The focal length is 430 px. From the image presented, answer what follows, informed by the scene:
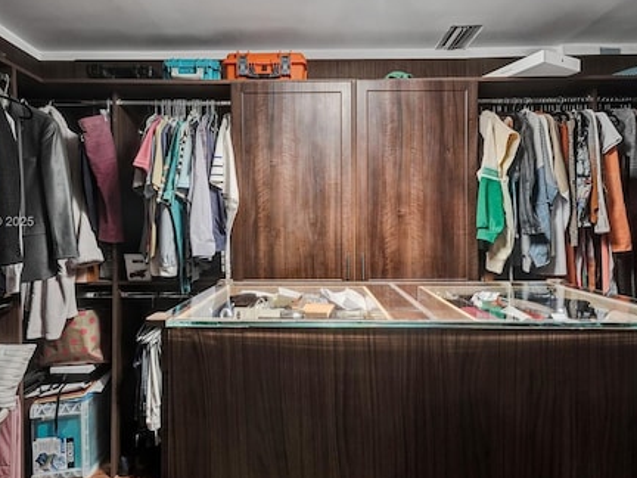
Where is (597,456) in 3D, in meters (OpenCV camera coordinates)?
(0.59, 0.45, 0.93)

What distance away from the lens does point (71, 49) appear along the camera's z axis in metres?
2.60

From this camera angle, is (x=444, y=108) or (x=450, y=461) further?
(x=444, y=108)

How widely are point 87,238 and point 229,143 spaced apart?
0.86 meters

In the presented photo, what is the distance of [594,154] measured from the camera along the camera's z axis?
220 cm

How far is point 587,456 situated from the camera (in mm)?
929

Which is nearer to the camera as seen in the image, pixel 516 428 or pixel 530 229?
pixel 516 428

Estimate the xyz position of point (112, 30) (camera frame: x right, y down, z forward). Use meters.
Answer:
(-1.14, -1.16, 2.35)

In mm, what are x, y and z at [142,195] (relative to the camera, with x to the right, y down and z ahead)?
(-963, -241, 2358)

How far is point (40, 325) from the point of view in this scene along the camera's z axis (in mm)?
2162

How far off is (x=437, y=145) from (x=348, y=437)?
1.73m

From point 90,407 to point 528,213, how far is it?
2505mm

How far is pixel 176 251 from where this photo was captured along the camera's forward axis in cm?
222

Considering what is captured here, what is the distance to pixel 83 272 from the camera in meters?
2.32

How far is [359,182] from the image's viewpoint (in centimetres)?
230

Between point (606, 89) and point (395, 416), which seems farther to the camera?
point (606, 89)

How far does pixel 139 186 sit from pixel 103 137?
12.1 inches

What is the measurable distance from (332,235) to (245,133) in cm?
71

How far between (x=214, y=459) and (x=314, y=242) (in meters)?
1.45

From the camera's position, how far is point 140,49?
8.57ft

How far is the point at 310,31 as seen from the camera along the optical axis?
2384mm
